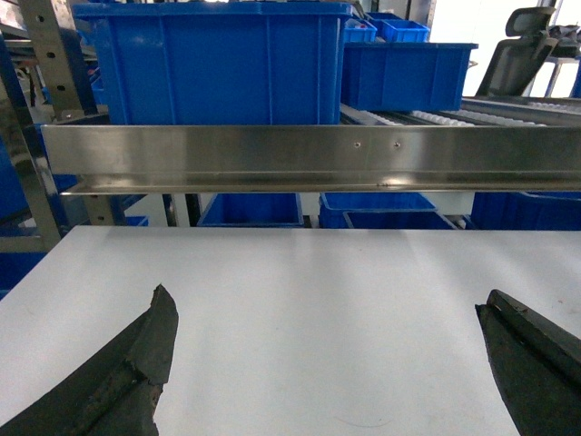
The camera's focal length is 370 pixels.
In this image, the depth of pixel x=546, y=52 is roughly 205.1 centimetres.
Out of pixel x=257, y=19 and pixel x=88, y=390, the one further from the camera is pixel x=257, y=19.
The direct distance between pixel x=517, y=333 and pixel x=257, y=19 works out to 48.4 centimetres.
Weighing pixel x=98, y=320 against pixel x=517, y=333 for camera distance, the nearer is pixel x=517, y=333.
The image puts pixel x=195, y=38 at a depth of 46.8 centimetres.
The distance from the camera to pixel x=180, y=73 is 48.6 centimetres.
